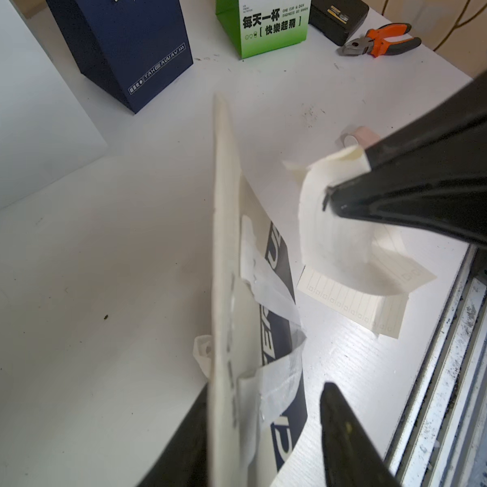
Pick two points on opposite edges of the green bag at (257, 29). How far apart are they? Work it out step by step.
Actual span ≈ 13.1 cm
Edges: (224, 29), (307, 29)
Apparent span = 307 - 224 = 83 px
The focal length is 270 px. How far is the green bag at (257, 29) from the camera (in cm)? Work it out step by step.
Distance from the camera = focal length · actual span / apparent span = 270 · 13.1 / 83 = 42.6 cm
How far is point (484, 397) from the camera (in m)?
0.333
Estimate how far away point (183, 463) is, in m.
0.062
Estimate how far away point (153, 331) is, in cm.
29.8
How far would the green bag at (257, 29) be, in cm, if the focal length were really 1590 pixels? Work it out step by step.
Distance from the camera = focal length · actual span / apparent span = 1590 · 13.1 / 83 = 251.0 cm
